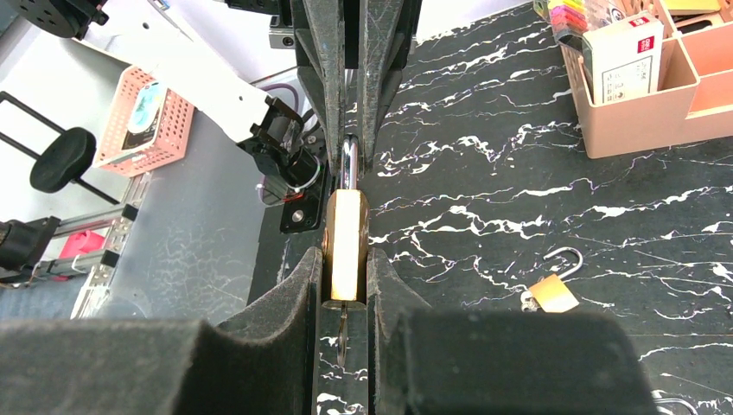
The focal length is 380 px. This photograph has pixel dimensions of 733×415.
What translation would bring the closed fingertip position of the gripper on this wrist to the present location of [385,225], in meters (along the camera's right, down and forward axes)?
(0.032, 0.001, 0.357)

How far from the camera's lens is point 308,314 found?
0.281 ft

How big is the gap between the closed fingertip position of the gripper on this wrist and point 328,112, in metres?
0.06

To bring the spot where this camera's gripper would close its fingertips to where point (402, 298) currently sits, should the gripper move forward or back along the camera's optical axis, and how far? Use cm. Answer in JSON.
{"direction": "back", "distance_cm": 5.7}

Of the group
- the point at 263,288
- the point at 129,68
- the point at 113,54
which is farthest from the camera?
the point at 129,68

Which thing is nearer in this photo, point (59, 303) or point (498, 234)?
point (498, 234)

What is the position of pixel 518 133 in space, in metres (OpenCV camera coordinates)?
(0.195, -0.100, 0.482)

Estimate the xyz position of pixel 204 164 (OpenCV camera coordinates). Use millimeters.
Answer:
(-341, -98, 782)

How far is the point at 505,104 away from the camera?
513 mm

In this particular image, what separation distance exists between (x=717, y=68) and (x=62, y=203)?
2.35m

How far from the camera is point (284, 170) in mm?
546

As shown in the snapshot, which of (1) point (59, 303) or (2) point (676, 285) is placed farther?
(1) point (59, 303)

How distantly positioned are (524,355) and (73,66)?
266.6 cm

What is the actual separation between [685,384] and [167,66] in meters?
0.58

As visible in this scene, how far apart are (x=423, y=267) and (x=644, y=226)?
0.753ft

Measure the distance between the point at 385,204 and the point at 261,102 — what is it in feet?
0.70

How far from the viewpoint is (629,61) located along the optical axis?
338mm

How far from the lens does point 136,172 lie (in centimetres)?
87.6

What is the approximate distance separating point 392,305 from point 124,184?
234.5 cm

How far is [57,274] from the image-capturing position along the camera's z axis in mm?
814

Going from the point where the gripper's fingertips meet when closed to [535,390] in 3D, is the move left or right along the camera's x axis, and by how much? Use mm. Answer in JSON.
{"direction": "right", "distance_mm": 21}

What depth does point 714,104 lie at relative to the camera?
363mm

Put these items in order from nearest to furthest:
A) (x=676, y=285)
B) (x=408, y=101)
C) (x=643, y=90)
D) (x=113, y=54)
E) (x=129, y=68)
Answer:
(x=676, y=285), (x=643, y=90), (x=113, y=54), (x=408, y=101), (x=129, y=68)

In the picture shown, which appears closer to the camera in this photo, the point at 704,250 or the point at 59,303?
the point at 704,250

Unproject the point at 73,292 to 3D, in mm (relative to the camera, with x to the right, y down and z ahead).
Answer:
(-627, 173, 789)

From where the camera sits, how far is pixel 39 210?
174.8cm

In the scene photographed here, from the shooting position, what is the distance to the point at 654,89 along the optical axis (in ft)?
1.17
